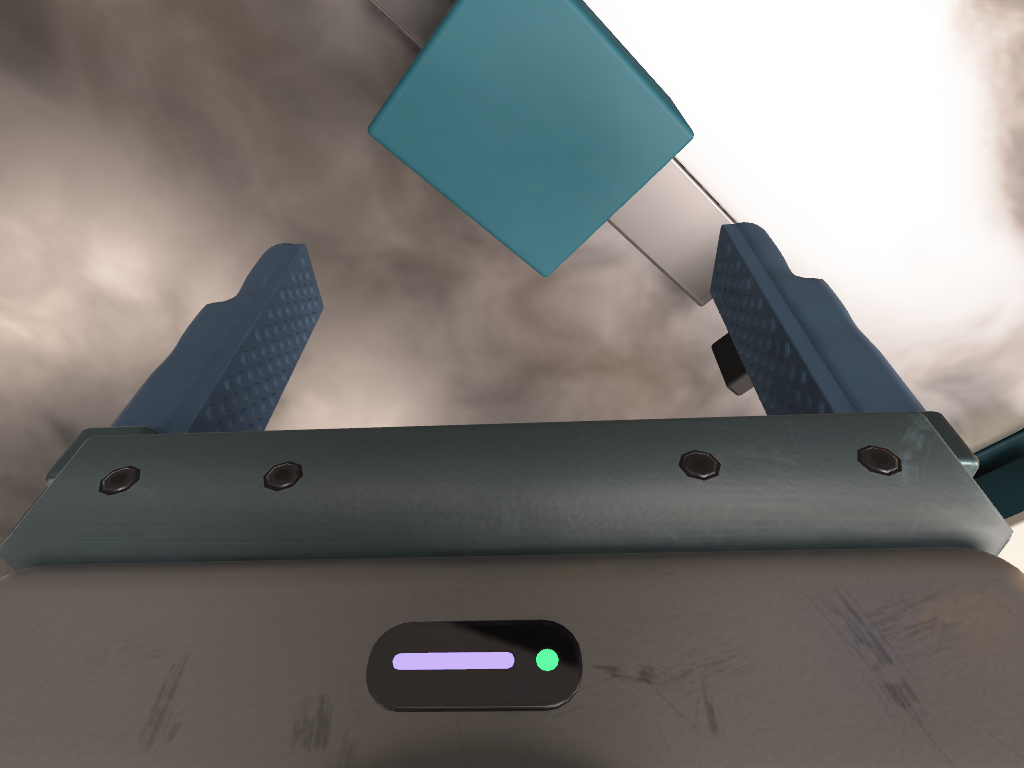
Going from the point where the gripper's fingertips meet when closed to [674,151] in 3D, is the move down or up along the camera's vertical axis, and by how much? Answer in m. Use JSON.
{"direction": "up", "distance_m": 0.044}

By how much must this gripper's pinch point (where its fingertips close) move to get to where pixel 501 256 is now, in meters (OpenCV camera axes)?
(-0.005, -0.033, 0.143)

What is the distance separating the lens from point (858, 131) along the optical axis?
26.2 centimetres

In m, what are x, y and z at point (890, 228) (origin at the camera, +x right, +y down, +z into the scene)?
(0.182, -0.075, 0.290)

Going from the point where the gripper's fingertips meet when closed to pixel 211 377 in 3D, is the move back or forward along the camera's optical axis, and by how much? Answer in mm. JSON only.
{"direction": "back", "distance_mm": 48}

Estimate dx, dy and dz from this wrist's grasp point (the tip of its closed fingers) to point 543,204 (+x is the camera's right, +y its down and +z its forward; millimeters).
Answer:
(11, -30, 46)

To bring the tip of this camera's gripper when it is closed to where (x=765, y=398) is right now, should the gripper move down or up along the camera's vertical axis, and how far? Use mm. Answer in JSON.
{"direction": "down", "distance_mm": 34}

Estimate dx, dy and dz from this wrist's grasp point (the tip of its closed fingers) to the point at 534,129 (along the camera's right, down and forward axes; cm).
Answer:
(0.7, -4.9, 3.0)

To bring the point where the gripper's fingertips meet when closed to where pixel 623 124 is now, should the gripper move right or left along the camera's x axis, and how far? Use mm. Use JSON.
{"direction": "right", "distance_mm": 35}

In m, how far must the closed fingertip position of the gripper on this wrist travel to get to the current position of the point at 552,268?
0.064

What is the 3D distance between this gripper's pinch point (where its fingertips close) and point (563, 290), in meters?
0.158

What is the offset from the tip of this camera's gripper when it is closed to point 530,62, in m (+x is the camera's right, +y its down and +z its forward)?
(0.005, -0.064, 0.018)

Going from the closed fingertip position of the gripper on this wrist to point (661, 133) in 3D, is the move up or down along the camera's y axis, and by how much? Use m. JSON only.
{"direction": "up", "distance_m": 0.048}

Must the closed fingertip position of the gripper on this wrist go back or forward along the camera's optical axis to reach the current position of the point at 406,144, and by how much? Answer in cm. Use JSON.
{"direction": "forward", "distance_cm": 3.4}

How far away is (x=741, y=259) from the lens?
13.8 centimetres

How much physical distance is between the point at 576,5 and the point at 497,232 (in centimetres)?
7.2

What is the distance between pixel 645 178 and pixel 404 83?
0.269 ft

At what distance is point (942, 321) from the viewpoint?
0.323 m

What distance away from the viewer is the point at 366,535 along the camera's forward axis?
6.6cm

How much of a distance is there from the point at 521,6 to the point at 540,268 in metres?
0.083
